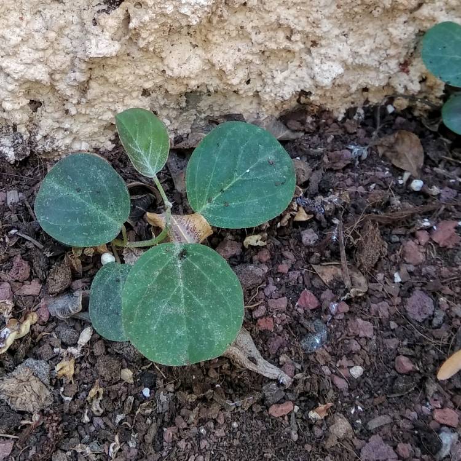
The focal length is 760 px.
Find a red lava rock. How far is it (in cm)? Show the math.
Location: (419, 306)
Edge pixels: (418, 289), (420, 321)
Size in pixels = sqrt((420 - 418)**2 + (321 - 289)**2) = 32 px
True size ~ 1.1 cm
Depth = focal length * true size / size in pixels = 760 * 1.1 / 32 = 26.1 cm
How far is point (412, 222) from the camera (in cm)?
27.0
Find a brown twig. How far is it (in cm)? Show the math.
Location: (343, 257)
Edge pixels: (339, 220), (348, 289)
Size in pixels = sqrt((348 - 339)**2 + (289 - 220)**2) = 70 px
True size ~ 2.4 cm
Depth = focal length * true size / size in pixels = 760 * 2.4 / 70 = 26.1 cm
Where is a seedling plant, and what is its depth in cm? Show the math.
Location: (173, 271)
Edge pixels: (130, 341), (222, 123)
Size in pixels = sqrt((222 - 130)**2 + (341 - 123)**2) = 237 px
True size ~ 7.4 cm
Depth = focal length * true size / size in pixels = 760 * 7.4 / 237 = 23.7 cm
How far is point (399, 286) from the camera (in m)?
0.258
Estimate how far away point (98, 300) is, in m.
0.235
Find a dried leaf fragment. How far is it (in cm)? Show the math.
Location: (254, 358)
Edge pixels: (233, 342), (289, 385)
Size in pixels = sqrt((289 - 233)**2 + (385 - 342)**2) = 71 px
True size ~ 2.3 cm
Depth = focal length * true size / size in pixels = 760 * 2.3 / 71 = 24.6 cm
